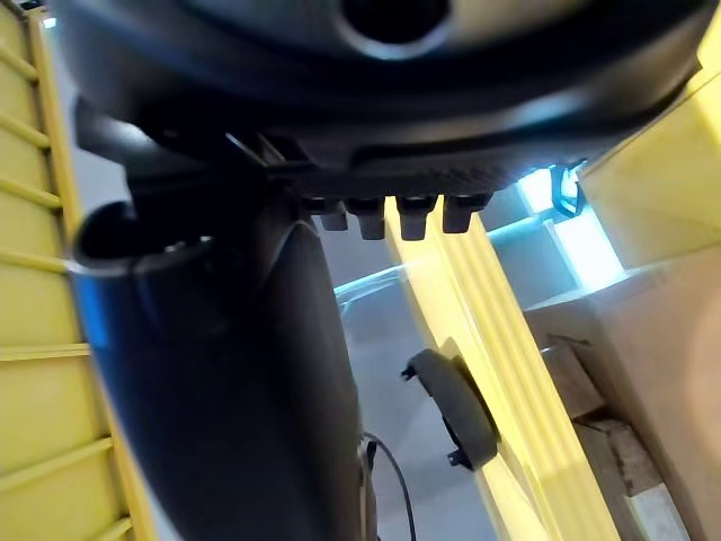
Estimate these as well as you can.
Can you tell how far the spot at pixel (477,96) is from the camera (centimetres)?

4.5

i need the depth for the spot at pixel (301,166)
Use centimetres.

5.7

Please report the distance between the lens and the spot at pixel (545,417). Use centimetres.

27.9

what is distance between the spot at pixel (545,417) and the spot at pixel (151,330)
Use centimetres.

31.1

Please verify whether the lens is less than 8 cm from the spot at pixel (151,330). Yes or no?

Yes.

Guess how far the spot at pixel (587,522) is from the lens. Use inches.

10.7

